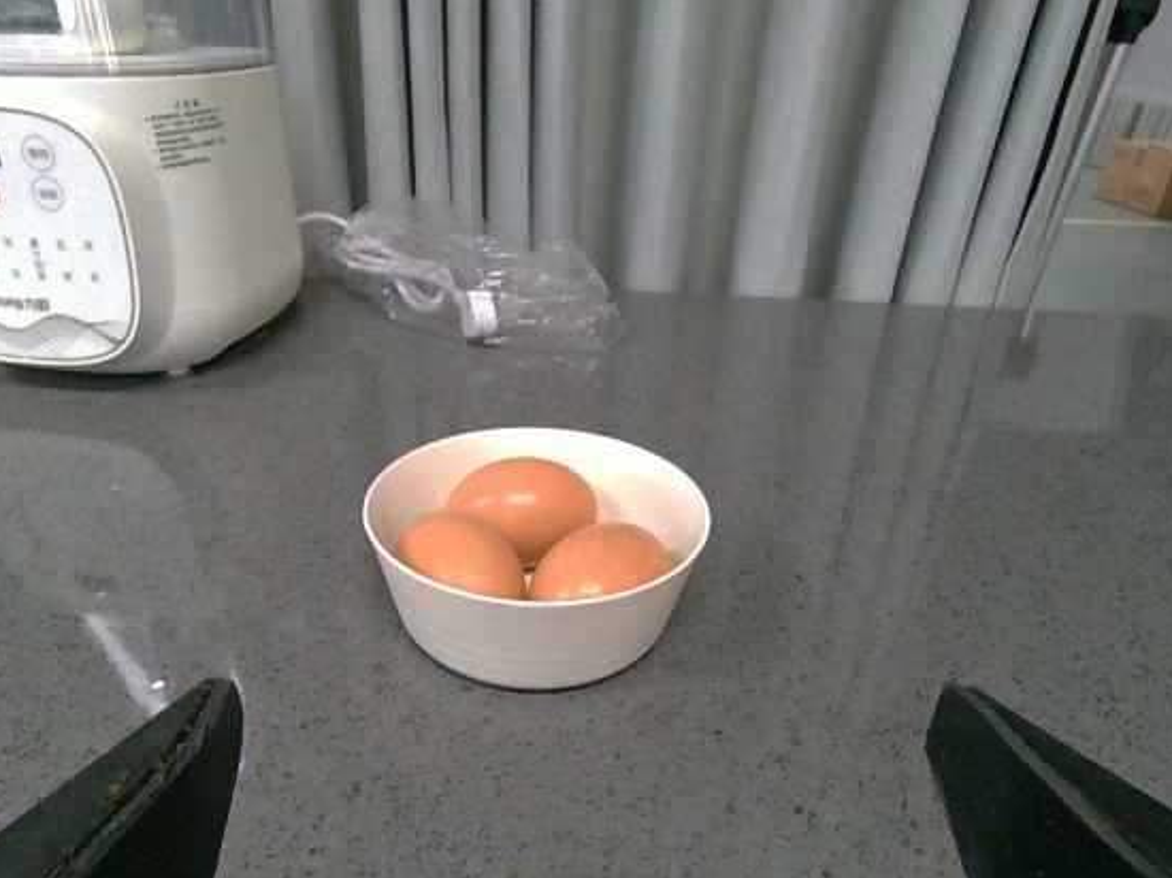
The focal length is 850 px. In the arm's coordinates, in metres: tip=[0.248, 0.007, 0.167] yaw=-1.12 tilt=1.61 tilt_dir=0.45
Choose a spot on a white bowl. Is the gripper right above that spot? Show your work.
White bowl: at (535, 614)
Spot straight below the gripper: below the image
Offset right in the image: about 0.000 m
Offset up in the image: about 0.124 m
Image right, in the arm's axes = (cos(yaw), sin(yaw)) = (cos(-1.12), sin(-1.12)) = (0.436, -0.900)
Image up, in the arm's axes = (-sin(yaw), cos(yaw)) = (0.900, 0.436)
Move = offset right * image right + offset up * image up = 0.000 * (0.436, -0.900) + 0.124 * (0.900, 0.436) = (0.112, 0.054) m
Target = tip + move = (0.248, 0.007) + (0.112, 0.054) = (0.360, 0.061) m
Length of the move = sqrt(0.112^2 + 0.054^2) = 0.124 m
Lined up (within 0.02 m)? 0.124 >= 0.02, so no
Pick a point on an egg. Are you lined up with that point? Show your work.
Egg: at (518, 501)
Spot straight below the gripper: below the image
Offset right in the image: about -0.003 m
Offset up in the image: about 0.193 m
Image right, in the arm's axes = (cos(yaw), sin(yaw)) = (cos(-1.12), sin(-1.12)) = (0.436, -0.900)
Image up, in the arm's axes = (-sin(yaw), cos(yaw)) = (0.900, 0.436)
Move = offset right * image right + offset up * image up = -0.003 * (0.436, -0.900) + 0.193 * (0.900, 0.436) = (0.172, 0.087) m
Target = tip + move = (0.248, 0.007) + (0.172, 0.087) = (0.420, 0.094) m
Length of the move = sqrt(0.172^2 + 0.087^2) = 0.193 m
Lined up (within 0.02 m)? 0.193 >= 0.02, so no
